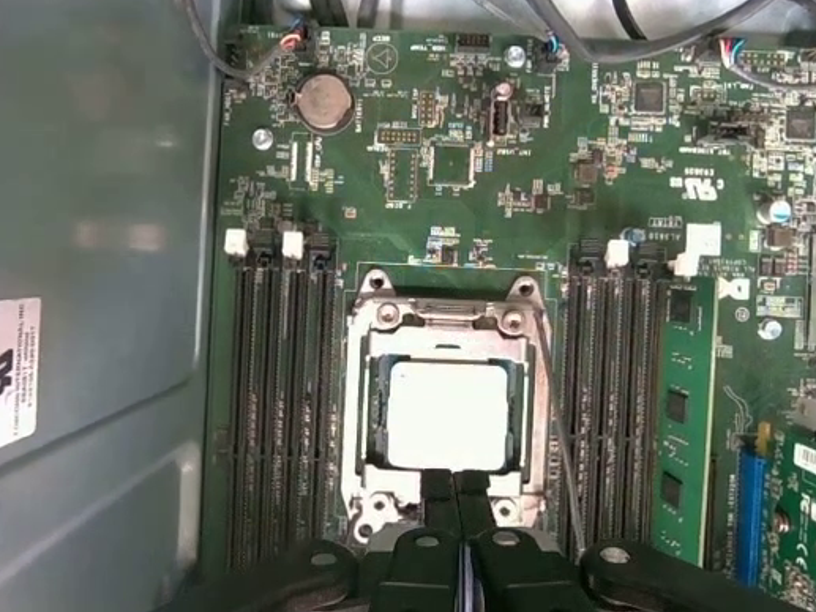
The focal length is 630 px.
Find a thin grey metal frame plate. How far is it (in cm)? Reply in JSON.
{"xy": [447, 320], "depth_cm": 23.1}
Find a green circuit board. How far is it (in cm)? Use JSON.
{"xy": [439, 171], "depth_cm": 23.7}
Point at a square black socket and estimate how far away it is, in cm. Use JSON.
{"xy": [378, 414], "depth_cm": 23.4}
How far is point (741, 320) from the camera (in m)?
0.235
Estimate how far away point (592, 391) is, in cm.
23.3
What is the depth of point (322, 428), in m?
0.234
